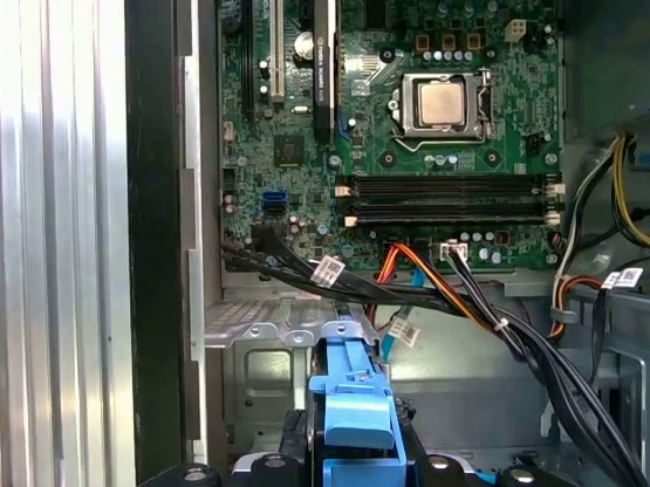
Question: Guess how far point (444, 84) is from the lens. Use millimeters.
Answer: 329 millimeters

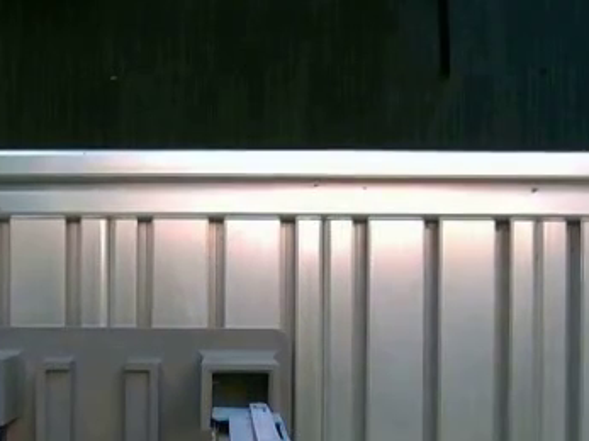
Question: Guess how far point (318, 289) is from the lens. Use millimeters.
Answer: 374 millimeters

